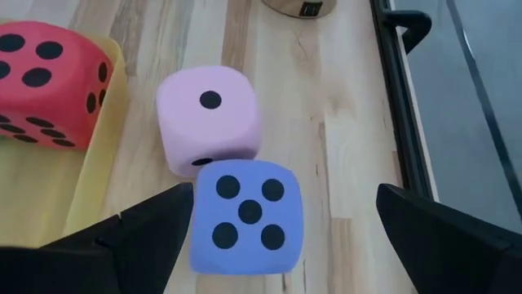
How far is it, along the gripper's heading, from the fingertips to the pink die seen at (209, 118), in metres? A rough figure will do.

0.10

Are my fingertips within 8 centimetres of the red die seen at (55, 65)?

no

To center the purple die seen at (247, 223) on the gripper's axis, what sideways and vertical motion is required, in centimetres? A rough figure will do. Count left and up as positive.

(2, -6)

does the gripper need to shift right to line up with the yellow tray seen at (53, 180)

no

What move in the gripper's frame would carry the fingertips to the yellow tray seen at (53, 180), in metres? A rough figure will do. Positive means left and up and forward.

(0.20, -0.06, 0.12)

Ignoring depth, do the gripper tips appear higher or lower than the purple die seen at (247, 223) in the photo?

higher

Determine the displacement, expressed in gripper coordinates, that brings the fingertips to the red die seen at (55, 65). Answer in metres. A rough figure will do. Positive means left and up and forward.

(0.16, 0.04, 0.11)

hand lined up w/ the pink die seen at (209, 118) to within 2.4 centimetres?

no

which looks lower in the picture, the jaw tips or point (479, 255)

point (479, 255)

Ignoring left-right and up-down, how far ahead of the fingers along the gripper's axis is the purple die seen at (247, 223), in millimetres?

55

